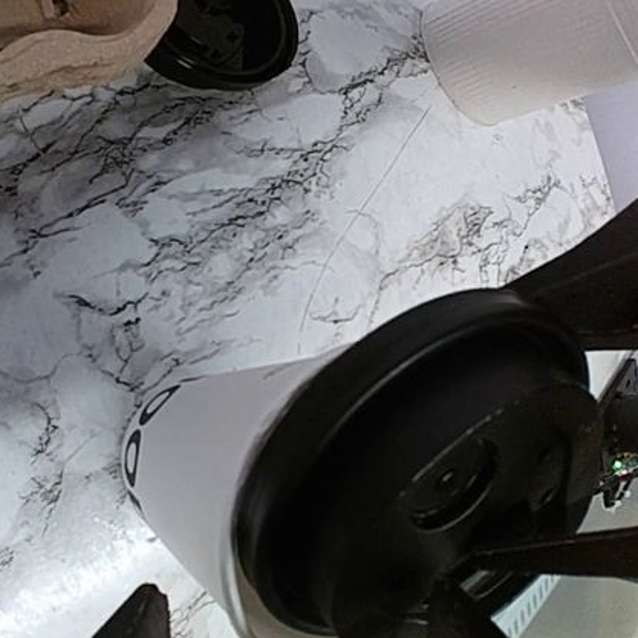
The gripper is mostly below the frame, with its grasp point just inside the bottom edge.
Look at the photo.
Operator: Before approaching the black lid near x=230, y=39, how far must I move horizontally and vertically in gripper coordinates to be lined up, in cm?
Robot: 3.1 cm to the left, then 12.6 cm up
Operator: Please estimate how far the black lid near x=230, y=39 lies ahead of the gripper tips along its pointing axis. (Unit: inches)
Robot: about 7.6 in
